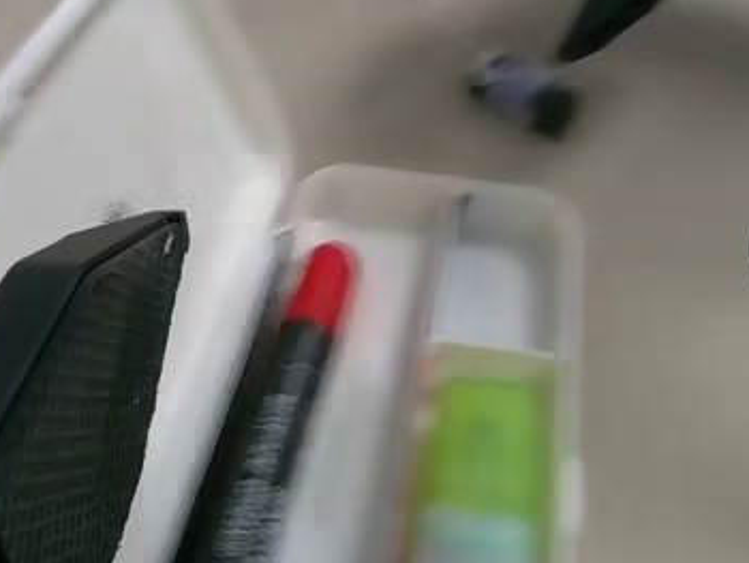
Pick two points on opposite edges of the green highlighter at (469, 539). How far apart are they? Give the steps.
Actual size ≈ 2.7 cm
Endpoints: (417, 536), (543, 545)
Size in pixels = √((543 - 417)² + (545 - 536)²) = 126 px
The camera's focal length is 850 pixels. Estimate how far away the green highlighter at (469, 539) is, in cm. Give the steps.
Distance = focal length · actual size / size in pixels = 850 · 2.7 / 126 = 18.2 cm
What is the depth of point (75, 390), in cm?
7.0
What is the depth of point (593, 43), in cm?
28.1
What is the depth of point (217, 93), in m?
0.241
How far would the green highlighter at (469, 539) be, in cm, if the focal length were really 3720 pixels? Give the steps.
Distance = focal length · actual size / size in pixels = 3720 · 2.7 / 126 = 79.7 cm
